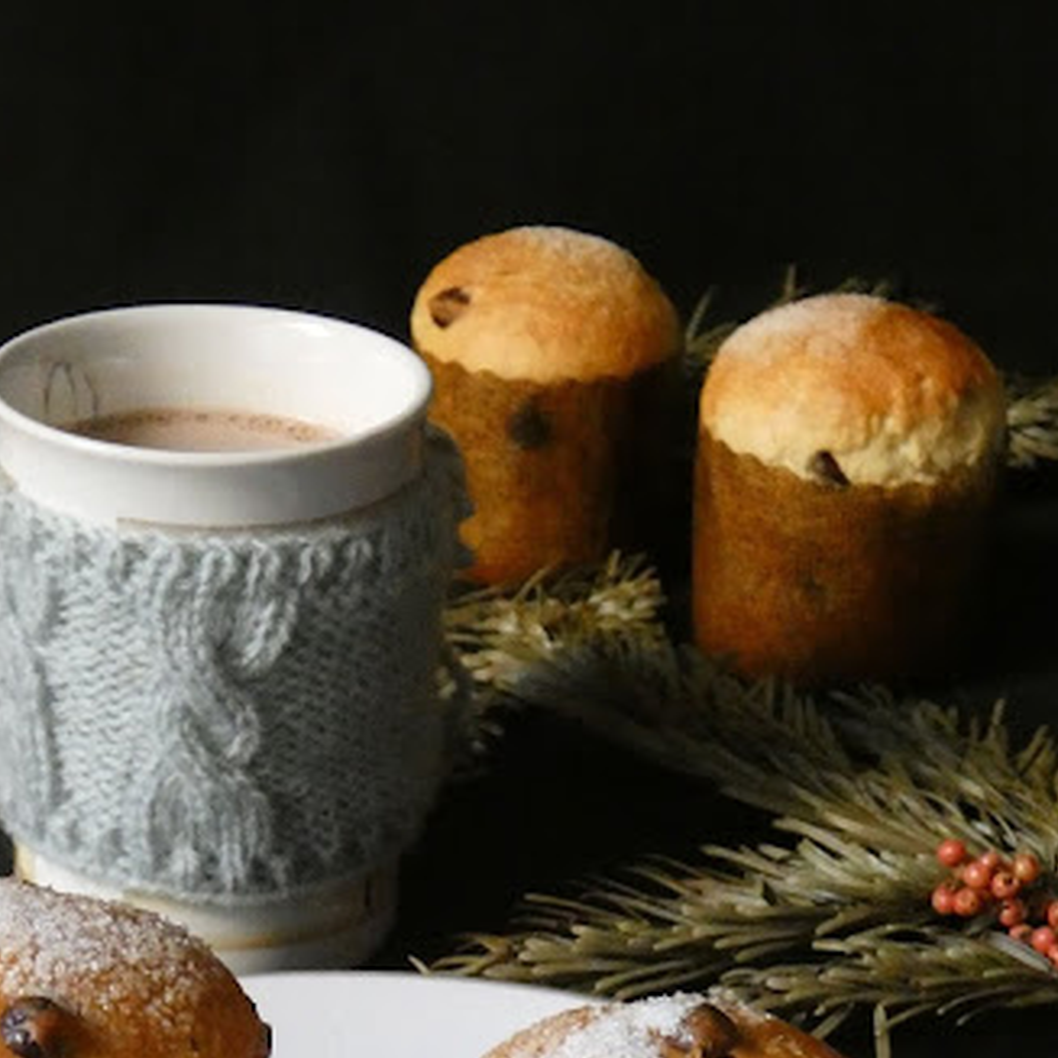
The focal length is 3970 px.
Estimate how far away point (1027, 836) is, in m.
0.725
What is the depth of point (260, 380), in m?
0.738
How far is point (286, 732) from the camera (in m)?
0.701
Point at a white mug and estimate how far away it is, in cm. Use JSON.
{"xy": [215, 493], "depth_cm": 67.2}
